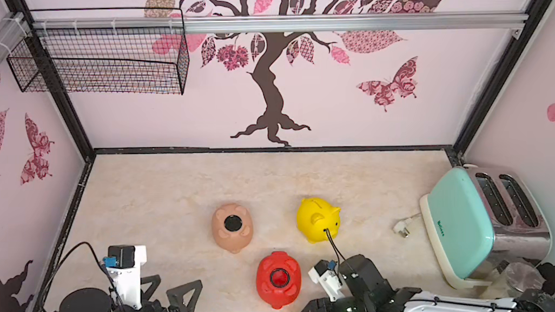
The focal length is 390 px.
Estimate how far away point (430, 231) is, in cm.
101.7
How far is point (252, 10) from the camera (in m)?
0.948
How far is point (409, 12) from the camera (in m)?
0.961
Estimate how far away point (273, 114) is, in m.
1.197
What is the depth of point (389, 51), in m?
1.045
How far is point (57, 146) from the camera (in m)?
1.093
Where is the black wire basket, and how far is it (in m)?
(59, 62), 1.227 m
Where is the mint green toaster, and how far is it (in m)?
(480, 221), 0.851 m
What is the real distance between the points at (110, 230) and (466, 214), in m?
0.882
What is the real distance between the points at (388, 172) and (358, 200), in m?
0.158
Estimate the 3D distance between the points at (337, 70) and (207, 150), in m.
0.473
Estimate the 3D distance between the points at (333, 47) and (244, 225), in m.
0.521
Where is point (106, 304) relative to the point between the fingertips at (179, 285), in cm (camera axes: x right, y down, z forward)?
-4.9, -2.4, -18.7
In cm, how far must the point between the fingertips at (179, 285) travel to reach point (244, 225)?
30.6
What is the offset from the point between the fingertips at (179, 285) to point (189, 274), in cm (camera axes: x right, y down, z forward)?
-3.9, 5.2, 30.4
